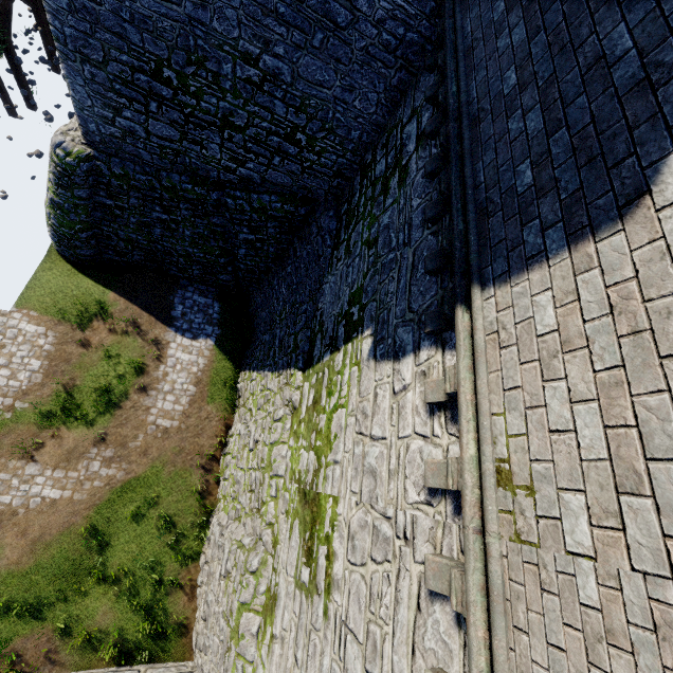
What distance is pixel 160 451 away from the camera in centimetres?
1305

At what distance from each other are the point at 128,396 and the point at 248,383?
456 centimetres

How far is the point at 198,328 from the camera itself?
15.1m

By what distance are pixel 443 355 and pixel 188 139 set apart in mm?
10187

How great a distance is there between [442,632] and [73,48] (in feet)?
43.8

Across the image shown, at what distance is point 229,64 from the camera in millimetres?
8152

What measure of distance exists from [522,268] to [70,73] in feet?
39.6

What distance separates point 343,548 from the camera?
5803 mm

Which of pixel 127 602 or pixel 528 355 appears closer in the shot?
pixel 528 355

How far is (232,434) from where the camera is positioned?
13960mm

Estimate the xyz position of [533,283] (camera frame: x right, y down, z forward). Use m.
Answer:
(1.72, -0.46, 2.95)

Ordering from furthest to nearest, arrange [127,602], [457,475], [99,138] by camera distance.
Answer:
[127,602], [99,138], [457,475]

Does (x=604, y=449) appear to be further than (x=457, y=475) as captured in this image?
No

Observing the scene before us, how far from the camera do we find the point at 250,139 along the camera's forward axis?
392 inches

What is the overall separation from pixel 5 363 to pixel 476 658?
16351mm

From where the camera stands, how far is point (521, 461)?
266 centimetres

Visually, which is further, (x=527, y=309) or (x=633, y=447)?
(x=527, y=309)

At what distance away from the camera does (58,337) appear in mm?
13205

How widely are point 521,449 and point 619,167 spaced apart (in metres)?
2.24

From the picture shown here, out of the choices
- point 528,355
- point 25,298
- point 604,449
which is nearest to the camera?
point 604,449

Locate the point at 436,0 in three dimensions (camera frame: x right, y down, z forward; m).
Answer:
(1.98, -6.66, 6.71)

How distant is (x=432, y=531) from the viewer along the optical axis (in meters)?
4.02

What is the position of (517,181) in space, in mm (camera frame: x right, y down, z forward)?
(1832, -1563, 3418)
